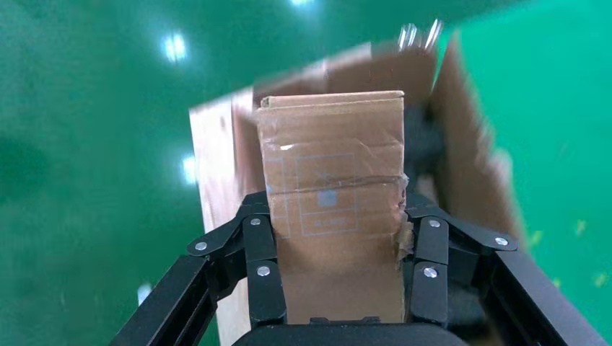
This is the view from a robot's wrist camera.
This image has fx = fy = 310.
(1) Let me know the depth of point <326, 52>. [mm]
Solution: around 522 mm
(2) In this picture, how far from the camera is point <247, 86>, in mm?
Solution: around 543 mm
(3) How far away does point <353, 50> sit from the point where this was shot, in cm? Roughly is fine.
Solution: around 51 cm
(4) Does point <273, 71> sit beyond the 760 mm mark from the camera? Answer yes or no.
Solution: no
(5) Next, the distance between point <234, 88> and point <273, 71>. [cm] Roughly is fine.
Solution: around 8 cm
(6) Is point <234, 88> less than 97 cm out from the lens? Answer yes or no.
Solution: yes
